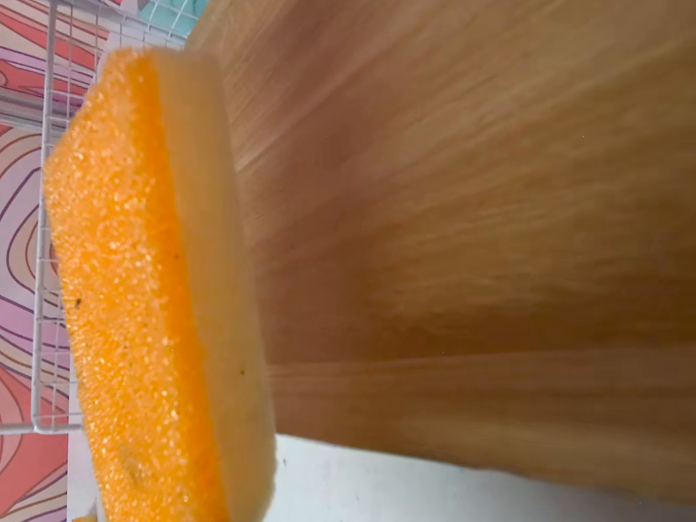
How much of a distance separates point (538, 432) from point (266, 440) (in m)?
0.050

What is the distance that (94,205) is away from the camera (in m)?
0.086

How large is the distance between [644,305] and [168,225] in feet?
0.253

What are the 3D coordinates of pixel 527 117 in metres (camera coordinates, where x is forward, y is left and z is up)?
(0.103, -0.032, 0.025)

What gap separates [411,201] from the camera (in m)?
0.120

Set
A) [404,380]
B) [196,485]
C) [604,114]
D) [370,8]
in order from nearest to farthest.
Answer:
1. [196,485]
2. [604,114]
3. [404,380]
4. [370,8]

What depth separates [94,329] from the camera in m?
0.094

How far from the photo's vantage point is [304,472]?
0.157 metres

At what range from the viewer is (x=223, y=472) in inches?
2.97

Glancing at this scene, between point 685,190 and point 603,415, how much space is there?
1.34 inches

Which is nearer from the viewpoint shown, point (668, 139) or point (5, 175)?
point (668, 139)

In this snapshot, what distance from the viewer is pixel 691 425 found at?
0.081 metres

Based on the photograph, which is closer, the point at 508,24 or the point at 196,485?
the point at 196,485

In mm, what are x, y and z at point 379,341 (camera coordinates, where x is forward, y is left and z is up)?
(123, -7, -20)

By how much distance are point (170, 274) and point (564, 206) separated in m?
0.072

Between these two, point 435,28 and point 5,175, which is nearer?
point 435,28

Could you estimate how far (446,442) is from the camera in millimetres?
107

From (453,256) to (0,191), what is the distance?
66.6cm

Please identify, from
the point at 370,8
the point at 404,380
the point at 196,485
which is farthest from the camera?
the point at 370,8

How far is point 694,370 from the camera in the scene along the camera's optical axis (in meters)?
0.082

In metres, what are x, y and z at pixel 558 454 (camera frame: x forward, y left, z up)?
(0.092, -0.035, -0.033)

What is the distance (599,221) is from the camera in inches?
3.65

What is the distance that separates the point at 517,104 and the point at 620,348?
47 millimetres
